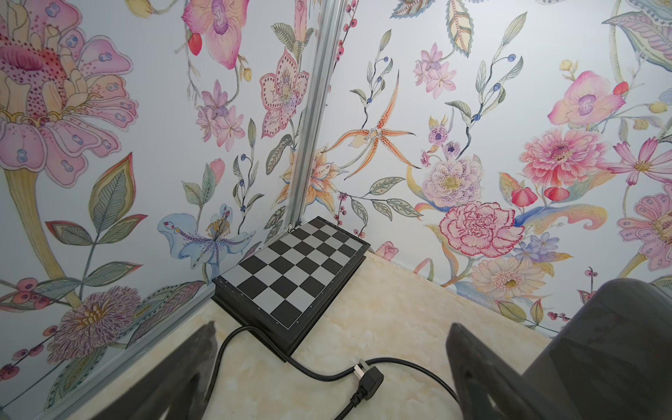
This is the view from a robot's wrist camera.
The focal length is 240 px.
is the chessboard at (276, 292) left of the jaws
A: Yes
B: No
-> A
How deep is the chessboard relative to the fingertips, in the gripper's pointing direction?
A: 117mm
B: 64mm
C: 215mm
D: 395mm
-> C
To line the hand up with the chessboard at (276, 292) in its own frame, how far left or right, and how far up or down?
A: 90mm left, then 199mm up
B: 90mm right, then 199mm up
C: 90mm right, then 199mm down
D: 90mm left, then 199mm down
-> D
